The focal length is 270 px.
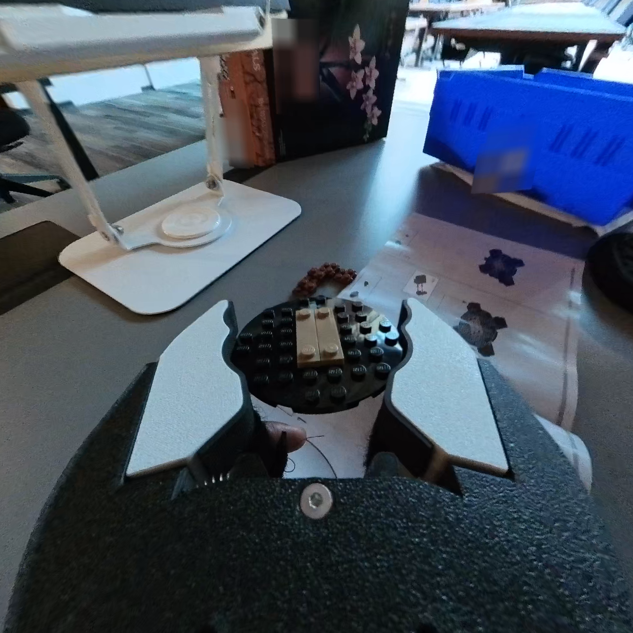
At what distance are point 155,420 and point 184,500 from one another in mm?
26

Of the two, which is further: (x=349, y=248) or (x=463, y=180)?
(x=463, y=180)

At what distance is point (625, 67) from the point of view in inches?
143.18

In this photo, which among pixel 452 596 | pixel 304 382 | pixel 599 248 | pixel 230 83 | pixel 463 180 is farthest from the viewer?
pixel 463 180

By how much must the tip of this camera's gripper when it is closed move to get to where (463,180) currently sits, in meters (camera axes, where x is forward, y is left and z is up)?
(0.249, -0.217, 0.193)

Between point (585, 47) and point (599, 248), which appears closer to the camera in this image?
point (599, 248)

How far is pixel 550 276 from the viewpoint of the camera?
0.827 ft

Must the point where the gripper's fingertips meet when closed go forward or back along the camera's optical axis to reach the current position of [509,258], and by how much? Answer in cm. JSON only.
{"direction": "forward", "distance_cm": 12.7}

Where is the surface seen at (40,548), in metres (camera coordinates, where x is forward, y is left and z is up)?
(0.048, 0.050, -0.042)

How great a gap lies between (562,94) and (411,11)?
6.148 m

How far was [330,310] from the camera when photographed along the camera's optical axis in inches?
4.66

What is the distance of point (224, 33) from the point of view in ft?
0.650

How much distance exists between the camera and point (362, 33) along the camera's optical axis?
1.238 ft

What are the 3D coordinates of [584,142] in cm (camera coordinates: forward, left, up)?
(26.9, -27.1, 17.6)

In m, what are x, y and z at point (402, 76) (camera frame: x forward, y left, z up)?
(4.051, -1.305, 3.658)

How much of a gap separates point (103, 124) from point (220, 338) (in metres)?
4.012

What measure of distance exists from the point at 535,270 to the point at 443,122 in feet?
0.851

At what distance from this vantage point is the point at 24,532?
130 mm

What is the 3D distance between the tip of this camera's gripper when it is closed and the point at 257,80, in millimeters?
377

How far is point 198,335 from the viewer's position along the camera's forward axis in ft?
0.328

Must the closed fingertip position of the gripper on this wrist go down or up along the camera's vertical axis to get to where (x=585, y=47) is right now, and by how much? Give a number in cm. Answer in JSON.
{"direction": "up", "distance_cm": 120.4}

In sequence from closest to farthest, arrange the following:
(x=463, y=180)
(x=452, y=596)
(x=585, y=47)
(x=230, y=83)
(x=452, y=596) < (x=230, y=83) < (x=463, y=180) < (x=585, y=47)

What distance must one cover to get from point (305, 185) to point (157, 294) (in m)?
0.257

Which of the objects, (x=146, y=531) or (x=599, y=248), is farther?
(x=599, y=248)

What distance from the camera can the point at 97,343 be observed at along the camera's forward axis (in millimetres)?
204

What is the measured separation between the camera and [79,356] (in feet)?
0.644

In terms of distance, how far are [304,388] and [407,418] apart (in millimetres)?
35
